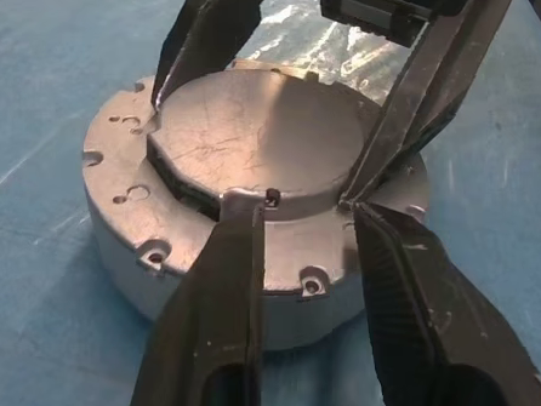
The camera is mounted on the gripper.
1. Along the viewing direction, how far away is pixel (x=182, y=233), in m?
Maybe 0.111 m.
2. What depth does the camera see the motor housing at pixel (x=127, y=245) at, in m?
That's 0.107 m.
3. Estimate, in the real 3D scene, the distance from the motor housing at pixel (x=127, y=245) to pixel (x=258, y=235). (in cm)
About 3.6 cm.
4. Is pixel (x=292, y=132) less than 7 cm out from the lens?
No.
